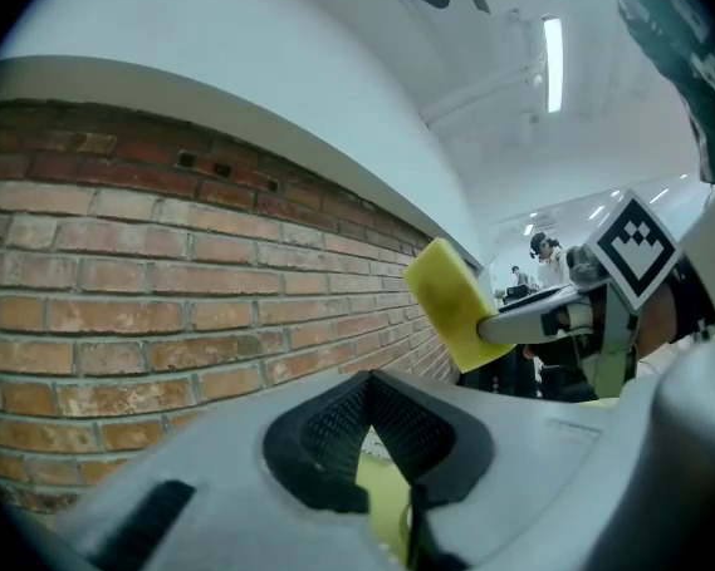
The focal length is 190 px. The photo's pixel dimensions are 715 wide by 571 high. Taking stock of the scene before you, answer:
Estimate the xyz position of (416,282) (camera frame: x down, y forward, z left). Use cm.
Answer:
(-0.3, 22.8, -7.3)

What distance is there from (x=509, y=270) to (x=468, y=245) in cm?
265.6

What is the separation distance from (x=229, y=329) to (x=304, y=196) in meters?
0.357

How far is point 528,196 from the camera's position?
6.737 ft

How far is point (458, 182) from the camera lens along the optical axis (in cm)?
206.3

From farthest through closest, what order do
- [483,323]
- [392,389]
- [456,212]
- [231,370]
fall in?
[456,212], [231,370], [483,323], [392,389]

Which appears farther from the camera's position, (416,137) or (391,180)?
(416,137)

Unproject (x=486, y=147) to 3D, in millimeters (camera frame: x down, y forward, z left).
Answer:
(-1970, 1992, -1832)

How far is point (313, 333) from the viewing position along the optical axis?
16.22 inches

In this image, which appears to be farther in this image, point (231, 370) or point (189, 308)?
point (231, 370)

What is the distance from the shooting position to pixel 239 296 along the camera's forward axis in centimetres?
30.9

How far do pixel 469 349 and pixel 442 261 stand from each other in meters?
0.101

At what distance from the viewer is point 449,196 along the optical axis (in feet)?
4.187

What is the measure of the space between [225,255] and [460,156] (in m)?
3.149

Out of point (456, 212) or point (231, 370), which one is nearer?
point (231, 370)

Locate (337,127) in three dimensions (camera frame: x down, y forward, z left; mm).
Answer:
(-386, 379, 52)

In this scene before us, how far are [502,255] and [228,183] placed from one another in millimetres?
4412

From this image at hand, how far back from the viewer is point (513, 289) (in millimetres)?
2467

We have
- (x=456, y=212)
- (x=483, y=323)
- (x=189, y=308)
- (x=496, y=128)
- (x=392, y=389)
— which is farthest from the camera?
(x=496, y=128)

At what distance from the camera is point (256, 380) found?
302 mm

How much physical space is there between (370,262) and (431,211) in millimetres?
443

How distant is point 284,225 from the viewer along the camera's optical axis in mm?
400

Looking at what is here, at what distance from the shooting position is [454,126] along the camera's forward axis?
66.64 inches
